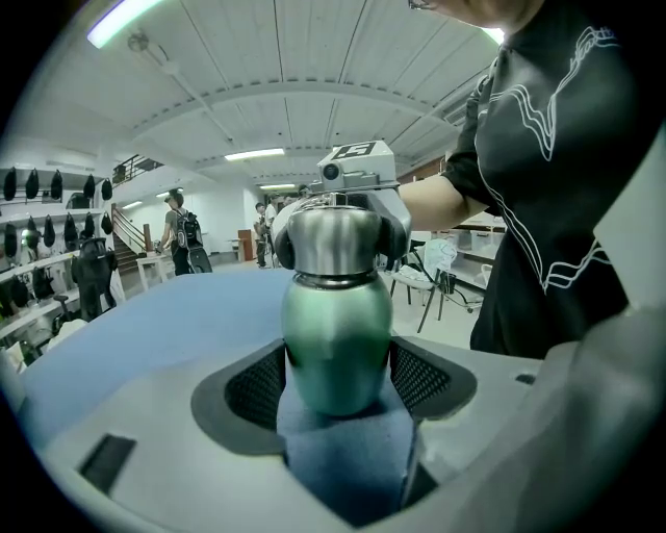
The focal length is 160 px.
The green bottle near column 335, row 324 has a depth from the camera of 0.06 metres.
Point column 469, row 275 appears at a camera distance of 2.03 metres.
Ranking point column 348, row 338 and point column 214, row 136 by depth, the farther comes out as point column 214, row 136.
As far as I can tell, point column 246, row 200 is 4.22 metres from the camera.
Point column 403, row 181 appears at a camera distance of 4.25 metres.
Seen from the camera, point column 419, row 133 lies at a depth of 2.41 metres.
